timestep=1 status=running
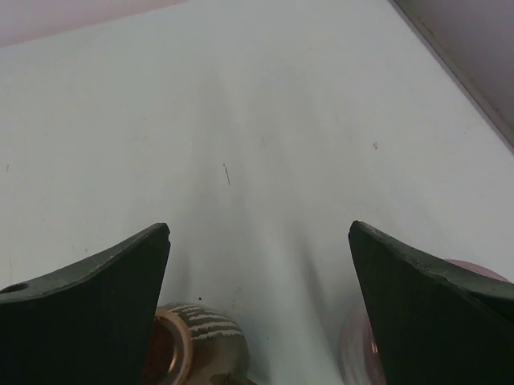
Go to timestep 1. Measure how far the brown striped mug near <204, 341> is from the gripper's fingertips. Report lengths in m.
about 0.062 m

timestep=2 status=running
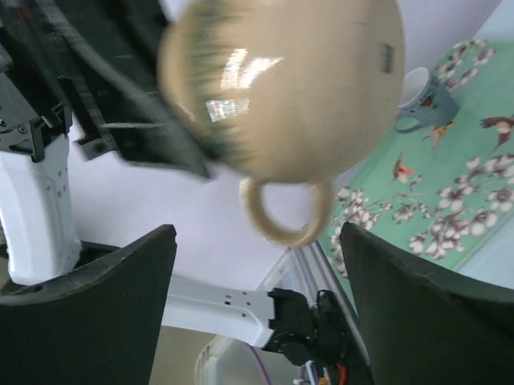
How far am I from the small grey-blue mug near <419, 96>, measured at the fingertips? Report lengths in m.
about 0.430 m

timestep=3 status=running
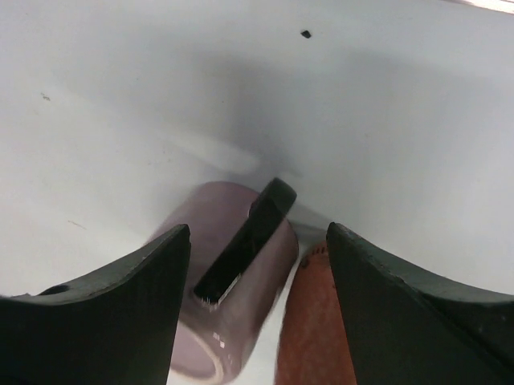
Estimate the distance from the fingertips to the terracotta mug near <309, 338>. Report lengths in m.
about 0.057 m

